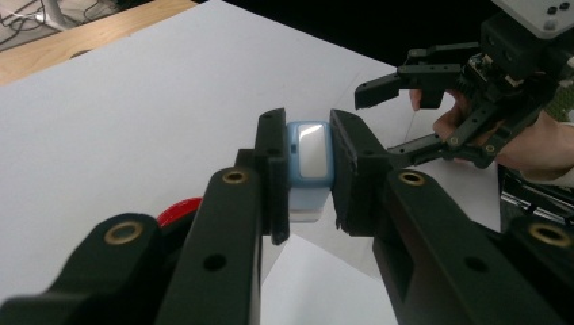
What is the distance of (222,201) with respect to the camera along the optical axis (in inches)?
2.74

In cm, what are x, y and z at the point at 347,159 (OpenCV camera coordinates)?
(1.9, -0.1, 9.3)

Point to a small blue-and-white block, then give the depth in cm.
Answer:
(306,168), 10.6 cm

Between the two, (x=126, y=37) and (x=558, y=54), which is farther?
(x=126, y=37)

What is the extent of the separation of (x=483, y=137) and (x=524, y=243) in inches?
7.69

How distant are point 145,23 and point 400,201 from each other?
507 millimetres

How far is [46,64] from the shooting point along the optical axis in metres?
0.355

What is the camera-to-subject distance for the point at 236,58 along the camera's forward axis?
399mm

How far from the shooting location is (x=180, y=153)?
274mm

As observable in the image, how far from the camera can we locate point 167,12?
487mm

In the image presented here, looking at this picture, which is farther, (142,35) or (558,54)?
(142,35)

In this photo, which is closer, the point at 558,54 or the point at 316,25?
the point at 558,54

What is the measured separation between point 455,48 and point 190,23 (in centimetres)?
36.9

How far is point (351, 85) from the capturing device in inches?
15.83

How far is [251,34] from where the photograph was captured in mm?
454

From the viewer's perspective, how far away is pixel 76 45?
390mm

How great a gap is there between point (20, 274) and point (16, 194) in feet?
0.223

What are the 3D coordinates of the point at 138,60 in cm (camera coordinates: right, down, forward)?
(-18.3, -12.6, 36.0)
